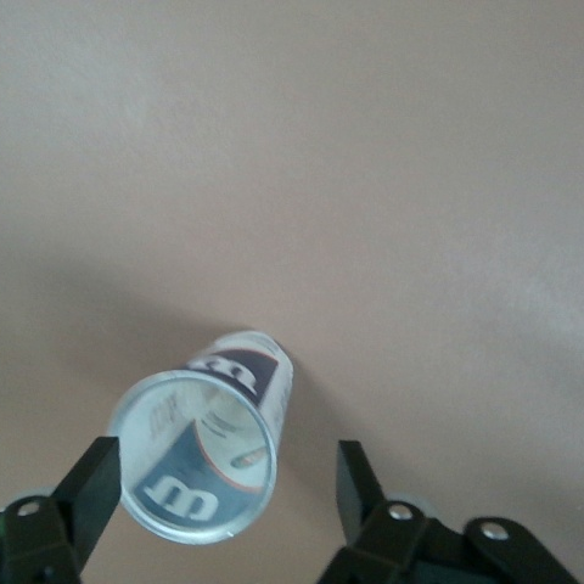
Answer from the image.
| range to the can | 21.4cm |
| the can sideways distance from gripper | 2.8cm left |
